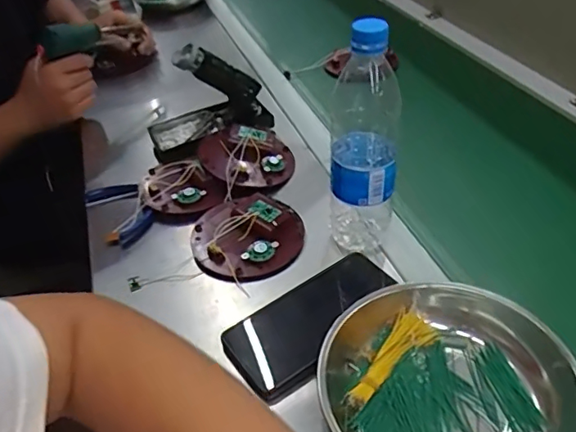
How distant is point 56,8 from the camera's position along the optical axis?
3.402ft

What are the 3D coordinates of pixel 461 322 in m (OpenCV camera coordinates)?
(0.145, 0.089, 0.444)

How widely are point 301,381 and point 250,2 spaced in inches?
49.65

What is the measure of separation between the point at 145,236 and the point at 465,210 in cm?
51.9

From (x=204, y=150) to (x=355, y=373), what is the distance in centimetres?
35.6

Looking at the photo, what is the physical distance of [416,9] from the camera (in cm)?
103.3

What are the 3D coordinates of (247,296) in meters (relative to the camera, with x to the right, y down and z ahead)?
(-0.040, 0.080, 0.519)

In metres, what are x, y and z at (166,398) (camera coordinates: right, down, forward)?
(-0.070, 0.104, 0.297)

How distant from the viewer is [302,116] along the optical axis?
0.875 metres

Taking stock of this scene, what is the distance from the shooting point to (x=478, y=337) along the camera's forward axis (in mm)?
458

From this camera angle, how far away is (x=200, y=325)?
50.0 centimetres

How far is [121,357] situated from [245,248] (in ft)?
0.867

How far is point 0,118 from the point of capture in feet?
2.641

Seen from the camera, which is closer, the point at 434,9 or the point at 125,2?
the point at 434,9

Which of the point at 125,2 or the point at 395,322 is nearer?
the point at 395,322

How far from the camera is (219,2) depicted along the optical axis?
1196mm

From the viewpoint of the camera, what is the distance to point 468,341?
45.8 cm

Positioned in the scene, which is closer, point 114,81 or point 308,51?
point 114,81

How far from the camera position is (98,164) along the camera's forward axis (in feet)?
2.910

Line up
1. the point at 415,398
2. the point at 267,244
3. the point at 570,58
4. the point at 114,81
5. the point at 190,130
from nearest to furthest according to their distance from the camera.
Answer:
1. the point at 415,398
2. the point at 267,244
3. the point at 190,130
4. the point at 114,81
5. the point at 570,58

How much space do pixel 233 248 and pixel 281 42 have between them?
4.025 feet

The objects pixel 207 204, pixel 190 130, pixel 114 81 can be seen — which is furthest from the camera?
pixel 114 81
